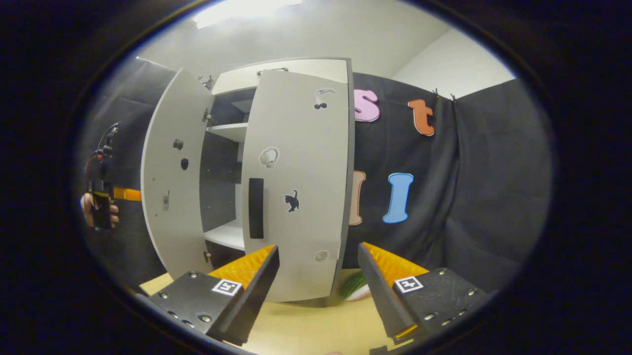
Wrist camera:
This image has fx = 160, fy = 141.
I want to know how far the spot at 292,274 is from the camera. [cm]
41.2 cm.
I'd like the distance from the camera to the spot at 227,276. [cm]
8.0 cm.
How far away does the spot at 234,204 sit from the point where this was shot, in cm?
72.2 cm.
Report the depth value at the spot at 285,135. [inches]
14.2 in.
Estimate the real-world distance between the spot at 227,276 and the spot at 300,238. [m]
0.346 m.
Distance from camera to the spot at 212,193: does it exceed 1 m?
No.
